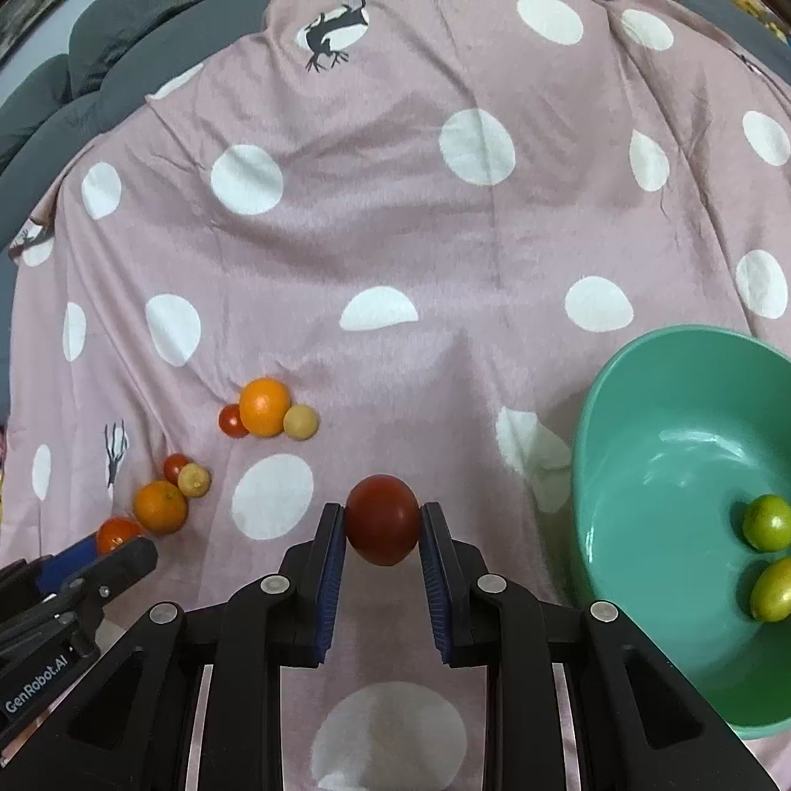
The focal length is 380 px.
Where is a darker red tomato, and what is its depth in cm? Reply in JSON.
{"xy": [383, 517], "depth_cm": 11.1}
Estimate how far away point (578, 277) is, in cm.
30.1
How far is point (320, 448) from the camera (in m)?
0.27
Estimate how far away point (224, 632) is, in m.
0.06
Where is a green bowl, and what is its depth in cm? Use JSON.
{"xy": [697, 421], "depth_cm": 17.7}
